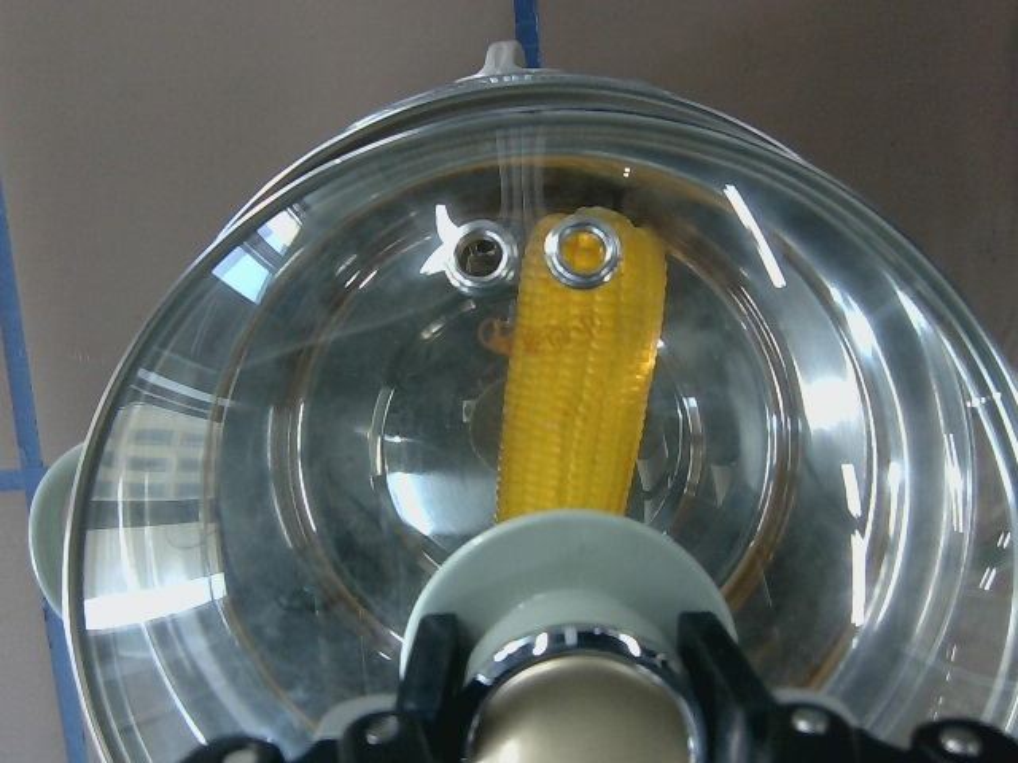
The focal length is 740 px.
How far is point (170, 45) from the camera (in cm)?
31.5
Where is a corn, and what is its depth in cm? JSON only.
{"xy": [584, 342], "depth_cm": 23.9}
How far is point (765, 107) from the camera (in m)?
0.322
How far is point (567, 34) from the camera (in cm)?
31.8
